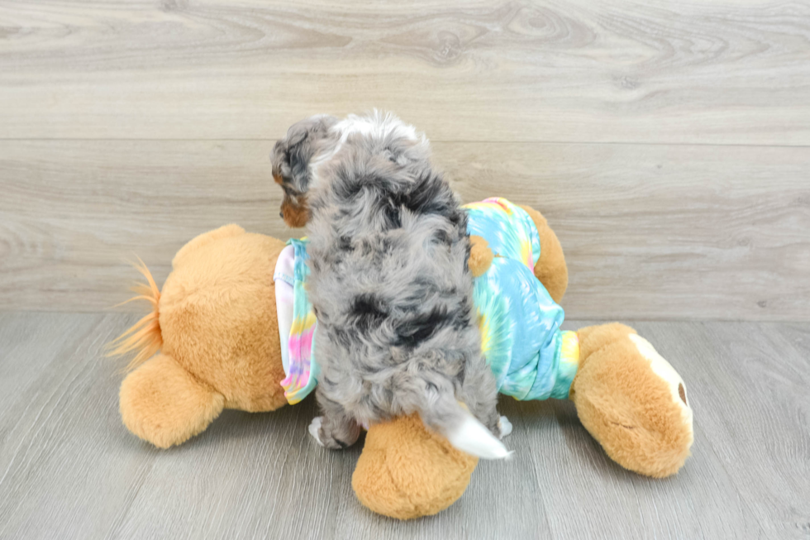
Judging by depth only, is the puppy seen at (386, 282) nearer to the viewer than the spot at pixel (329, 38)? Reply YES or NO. YES.
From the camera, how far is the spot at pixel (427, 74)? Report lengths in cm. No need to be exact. 69 cm.
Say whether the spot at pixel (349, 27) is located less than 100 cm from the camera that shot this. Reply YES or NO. YES.
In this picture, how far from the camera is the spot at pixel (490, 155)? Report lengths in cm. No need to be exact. 72 cm.
